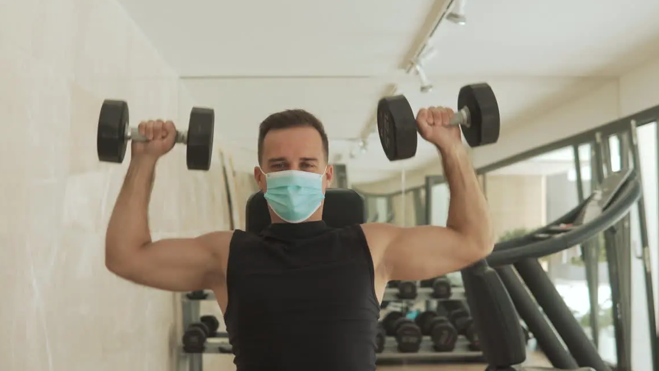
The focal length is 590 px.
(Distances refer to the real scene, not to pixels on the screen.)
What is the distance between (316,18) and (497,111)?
182 centimetres

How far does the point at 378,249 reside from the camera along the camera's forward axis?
1.12 metres

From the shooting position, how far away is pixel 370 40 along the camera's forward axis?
10.6 feet

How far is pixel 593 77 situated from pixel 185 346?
3.17 m

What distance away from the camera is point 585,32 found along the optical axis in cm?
313

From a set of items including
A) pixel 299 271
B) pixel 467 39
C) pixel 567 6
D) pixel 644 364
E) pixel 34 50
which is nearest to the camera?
pixel 299 271

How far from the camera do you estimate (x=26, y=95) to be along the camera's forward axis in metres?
1.66

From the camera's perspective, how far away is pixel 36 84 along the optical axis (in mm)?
1730

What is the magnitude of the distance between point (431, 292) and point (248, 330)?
3.24m

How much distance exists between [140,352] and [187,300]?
757 millimetres

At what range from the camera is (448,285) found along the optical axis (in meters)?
4.12

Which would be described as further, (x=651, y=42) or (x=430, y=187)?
(x=430, y=187)

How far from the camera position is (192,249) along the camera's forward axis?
1138 mm

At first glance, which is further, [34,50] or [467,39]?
[467,39]

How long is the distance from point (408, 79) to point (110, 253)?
3.16 m

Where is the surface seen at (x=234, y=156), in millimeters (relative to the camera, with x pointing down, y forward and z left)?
(-196, 4044, 653)

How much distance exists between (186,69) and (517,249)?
8.29ft

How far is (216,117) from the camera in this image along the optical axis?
4238 mm

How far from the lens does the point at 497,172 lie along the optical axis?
5.36 meters

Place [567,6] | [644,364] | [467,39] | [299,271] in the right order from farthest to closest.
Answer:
[644,364], [467,39], [567,6], [299,271]

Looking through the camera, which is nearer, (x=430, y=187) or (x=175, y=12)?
(x=175, y=12)

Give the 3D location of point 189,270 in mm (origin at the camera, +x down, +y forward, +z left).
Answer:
(162, 1129, 267)

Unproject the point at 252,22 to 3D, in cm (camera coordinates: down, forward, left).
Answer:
(-80, 289, 37)
